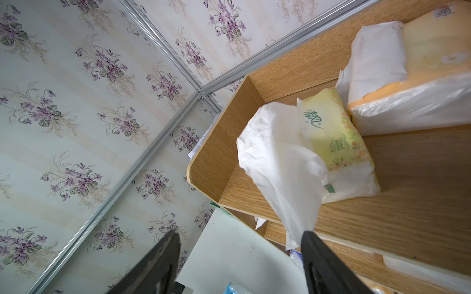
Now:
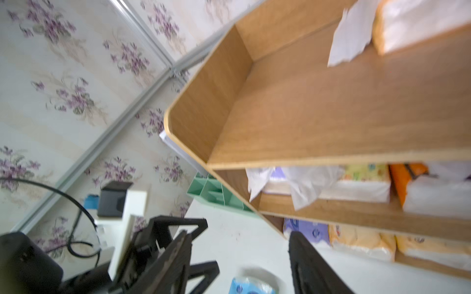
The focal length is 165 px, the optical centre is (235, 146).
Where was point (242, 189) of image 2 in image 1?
[249, 220]
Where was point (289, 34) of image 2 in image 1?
[295, 85]
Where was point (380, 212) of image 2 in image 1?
[364, 261]
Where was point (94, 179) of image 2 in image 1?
[138, 187]
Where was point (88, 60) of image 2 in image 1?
[136, 92]
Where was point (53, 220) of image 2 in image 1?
[109, 218]
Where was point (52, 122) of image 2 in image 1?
[110, 143]
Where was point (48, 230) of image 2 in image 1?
[106, 226]
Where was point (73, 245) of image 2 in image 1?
[122, 239]
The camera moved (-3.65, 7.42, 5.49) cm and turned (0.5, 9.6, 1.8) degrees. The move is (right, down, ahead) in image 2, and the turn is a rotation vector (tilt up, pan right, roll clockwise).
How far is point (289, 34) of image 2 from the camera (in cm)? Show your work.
In image 1: (295, 85)
Lens distortion: small, but non-square pixels can throw off triangulation
Depth ~ 30.1 cm
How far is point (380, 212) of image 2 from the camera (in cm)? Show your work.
In image 1: (364, 261)
Lens distortion: small, but non-square pixels can throw off triangulation
Depth ~ 21.6 cm
